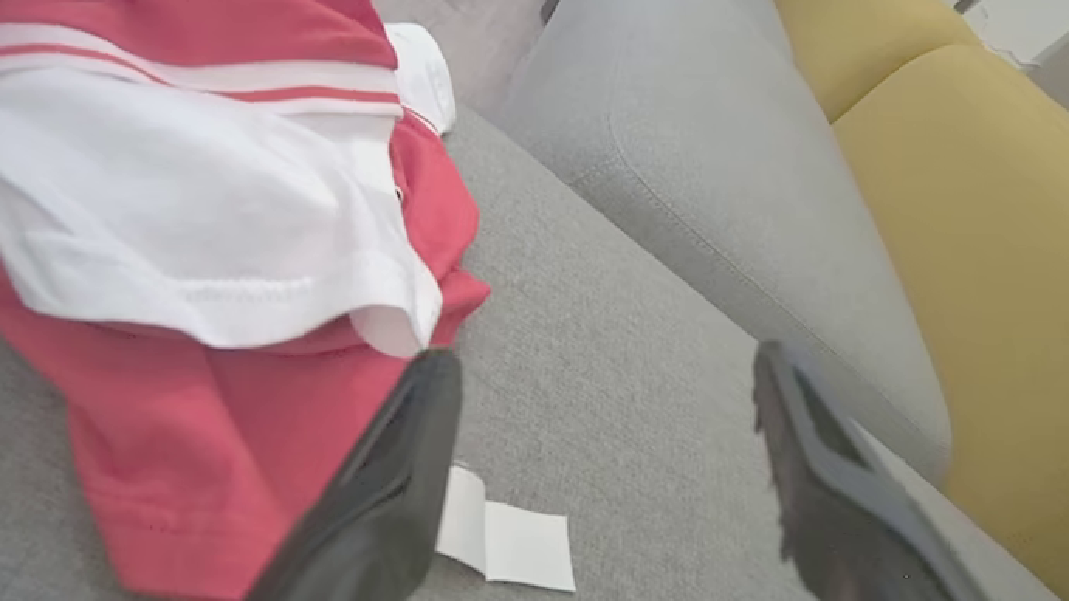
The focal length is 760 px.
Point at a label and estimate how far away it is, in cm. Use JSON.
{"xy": [505, 539], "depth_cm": 23.3}
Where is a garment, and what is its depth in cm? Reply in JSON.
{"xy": [121, 132], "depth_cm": 16.6}
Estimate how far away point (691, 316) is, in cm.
44.8
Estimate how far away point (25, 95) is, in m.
0.155
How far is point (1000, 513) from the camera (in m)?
0.819
